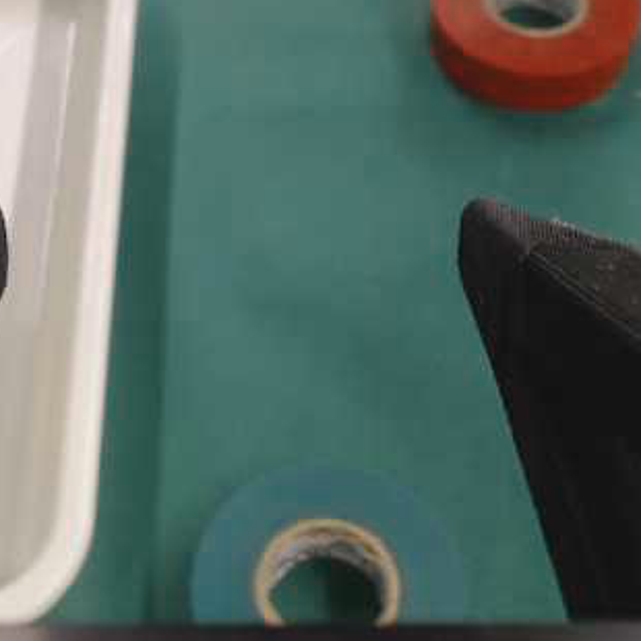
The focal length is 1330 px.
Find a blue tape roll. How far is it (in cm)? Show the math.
Pixel: (294, 503)
Opposite edges: (198, 546), (455, 544)
Apparent size = √((455 - 198)² + (546 - 544)²) = 257 px
Physical size ≈ 6.9 cm
Distance from the camera = focal length × physical size / apparent size = 1330 × 6.9 / 257 = 35.7 cm
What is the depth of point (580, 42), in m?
0.467
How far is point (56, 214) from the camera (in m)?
0.446
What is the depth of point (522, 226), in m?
0.147
